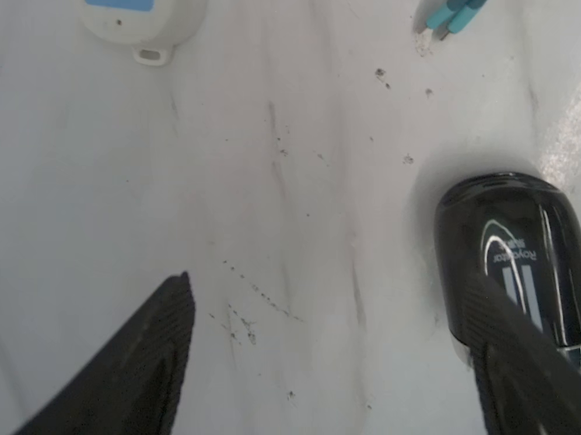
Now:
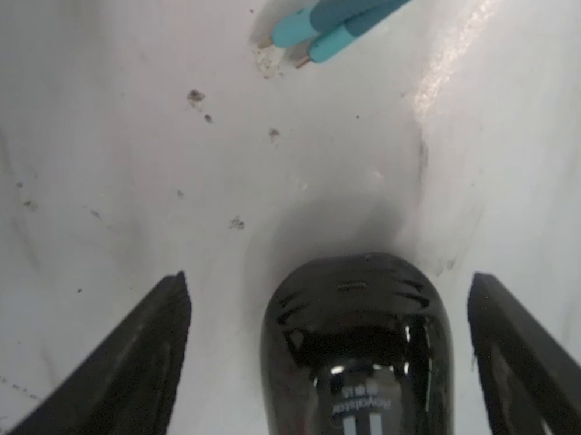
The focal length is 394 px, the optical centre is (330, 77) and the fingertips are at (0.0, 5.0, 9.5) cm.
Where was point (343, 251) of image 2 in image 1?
[484, 173]
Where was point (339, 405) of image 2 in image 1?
[498, 256]
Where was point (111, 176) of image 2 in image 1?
[330, 129]
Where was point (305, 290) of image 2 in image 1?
[460, 188]
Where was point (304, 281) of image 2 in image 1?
[458, 187]
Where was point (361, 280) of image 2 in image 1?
[501, 179]
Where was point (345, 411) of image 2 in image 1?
[503, 261]
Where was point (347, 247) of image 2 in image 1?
[486, 171]
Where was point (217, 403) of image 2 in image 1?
[397, 317]
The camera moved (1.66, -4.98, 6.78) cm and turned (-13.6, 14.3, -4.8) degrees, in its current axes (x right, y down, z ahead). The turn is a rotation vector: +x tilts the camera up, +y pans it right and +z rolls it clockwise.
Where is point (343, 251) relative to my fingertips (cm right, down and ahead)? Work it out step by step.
Match in image 1: (484, 173)
Lens distortion: small
Without the rotation = (484, 173) rotated by (13.6, -14.3, 4.8) degrees = (372, 82)
Parallax in y = 82 - 251 = -169 px
Pixels from centre = 82 - 77 = 5 px
Depth = (focal length * move down - pixels from centre * move ahead) / parallax = (394 * (-4.98) - 5 * 6.78) / (-169) = (-1962.12 - 33.9) / (-169) = -1996.02 / (-169) = 11.8 cm
Right of the camera ~ 0.4 cm
Down from the camera ~ 4.9 cm
From the fingertips = (right, down, depth) - fingertips = (0.4, 4.9, 11.8) - (0.0, 5.0, 9.5) = (0.4, -0.1, 2.3) cm
Between the fingers? no
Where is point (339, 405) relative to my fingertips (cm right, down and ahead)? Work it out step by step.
Match in image 1: (498, 256)
Lens distortion: small
Without the rotation = (498, 256) rotated by (13.6, -14.3, 4.8) degrees = (373, 152)
Parallax in y = 152 - 405 = -253 px
Pixels from centre = 152 - 77 = 75 px
Depth = (focal length * move down - pixels from centre * move ahead) / parallax = (394 * (-4.98) - 75 * 6.78) / (-253) = (-1962.12 - 508.5) / (-253) = -2470.62 / (-253) = 9.8 cm
Right of the camera ~ 0.2 cm
Down from the camera ~ 7.7 cm
From the fingertips = (right, down, depth) - fingertips = (0.2, 7.7, 9.8) - (0.0, 5.0, 9.5) = (0.2, 2.7, 0.3) cm
Between the fingers? no
